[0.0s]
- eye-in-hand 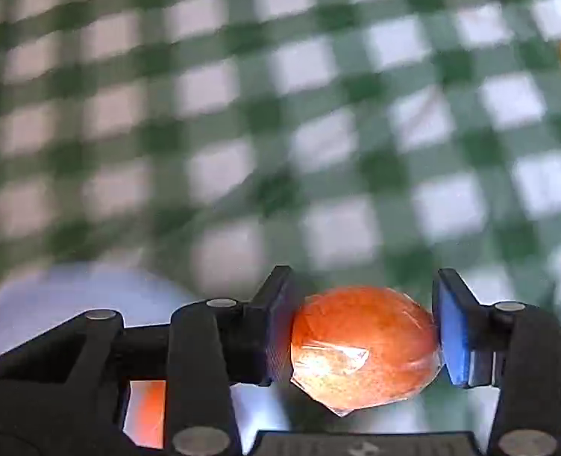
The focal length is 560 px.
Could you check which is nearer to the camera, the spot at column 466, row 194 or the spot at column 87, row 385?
The spot at column 87, row 385
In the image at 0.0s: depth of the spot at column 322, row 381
About 12.7 cm
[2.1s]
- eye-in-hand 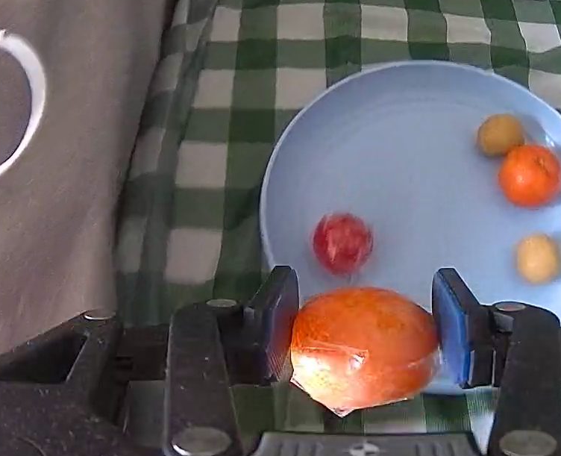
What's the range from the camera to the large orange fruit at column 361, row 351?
About 12.1 cm
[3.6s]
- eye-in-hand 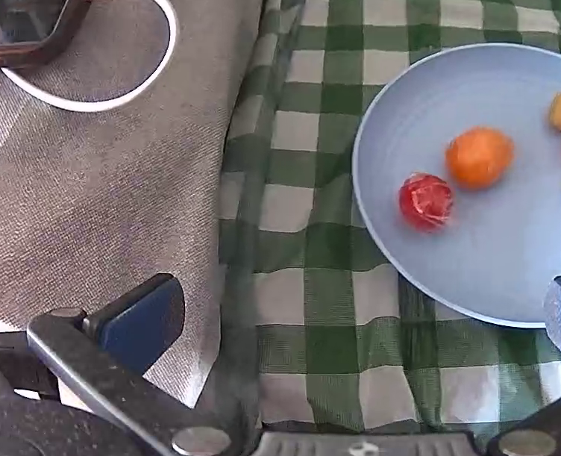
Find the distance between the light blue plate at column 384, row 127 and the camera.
About 33.1 cm
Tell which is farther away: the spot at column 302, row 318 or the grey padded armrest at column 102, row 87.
The spot at column 302, row 318
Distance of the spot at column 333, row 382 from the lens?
About 28.3 cm
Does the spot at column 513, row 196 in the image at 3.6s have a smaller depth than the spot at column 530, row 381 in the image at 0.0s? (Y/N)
N
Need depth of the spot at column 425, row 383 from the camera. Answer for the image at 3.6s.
About 27.8 cm
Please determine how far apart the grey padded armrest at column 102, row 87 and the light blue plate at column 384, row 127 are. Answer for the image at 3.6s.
About 17.8 cm
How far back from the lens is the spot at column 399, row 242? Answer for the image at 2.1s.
About 30.2 cm
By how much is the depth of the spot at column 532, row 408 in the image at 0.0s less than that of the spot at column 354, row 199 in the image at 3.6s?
25.7 cm
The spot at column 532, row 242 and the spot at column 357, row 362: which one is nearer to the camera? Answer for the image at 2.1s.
The spot at column 357, row 362
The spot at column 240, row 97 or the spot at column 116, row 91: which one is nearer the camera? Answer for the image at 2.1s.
The spot at column 116, row 91
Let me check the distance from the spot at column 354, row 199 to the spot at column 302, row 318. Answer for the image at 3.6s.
About 7.8 cm
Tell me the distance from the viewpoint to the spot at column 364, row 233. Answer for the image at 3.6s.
About 31.5 cm
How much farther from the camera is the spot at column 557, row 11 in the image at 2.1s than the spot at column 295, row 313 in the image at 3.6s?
7.5 cm
